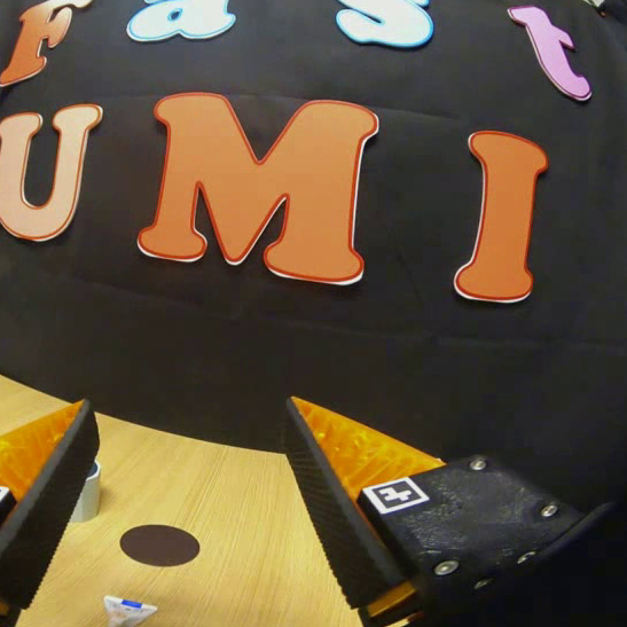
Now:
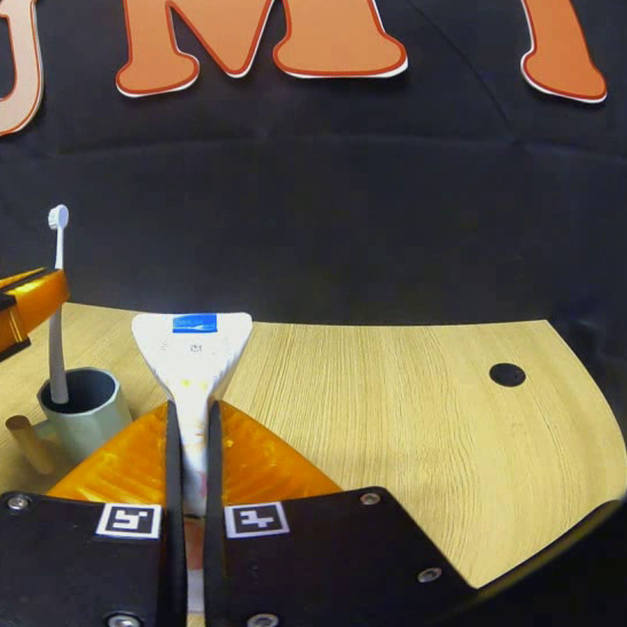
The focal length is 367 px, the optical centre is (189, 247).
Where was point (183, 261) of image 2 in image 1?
[146, 388]
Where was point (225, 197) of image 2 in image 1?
[195, 346]
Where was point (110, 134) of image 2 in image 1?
[120, 275]
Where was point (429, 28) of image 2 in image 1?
[391, 242]
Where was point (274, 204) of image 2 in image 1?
[232, 358]
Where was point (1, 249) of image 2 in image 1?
out of view
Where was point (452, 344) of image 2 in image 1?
hidden
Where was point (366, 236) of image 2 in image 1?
[297, 392]
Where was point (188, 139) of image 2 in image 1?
[181, 296]
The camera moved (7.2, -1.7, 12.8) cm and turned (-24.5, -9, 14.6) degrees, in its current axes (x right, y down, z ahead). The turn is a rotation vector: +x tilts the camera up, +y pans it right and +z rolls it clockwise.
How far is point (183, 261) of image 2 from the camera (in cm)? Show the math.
Match in image 1: (146, 388)
Lens distortion: too large to triangulate
Depth by eye: about 54.5 cm
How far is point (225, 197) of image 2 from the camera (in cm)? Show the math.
Match in image 1: (195, 346)
Lens distortion: too large to triangulate
Depth by eye: about 47.0 cm
